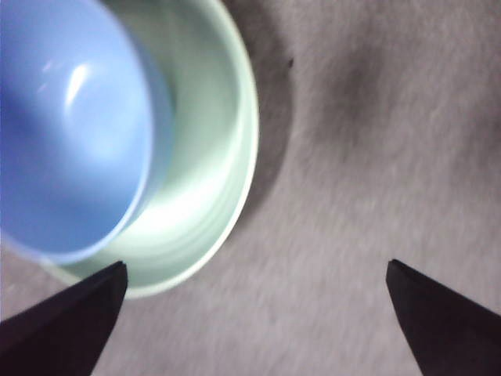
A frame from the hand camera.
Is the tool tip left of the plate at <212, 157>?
no
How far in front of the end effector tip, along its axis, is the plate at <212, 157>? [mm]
102 millimeters more.
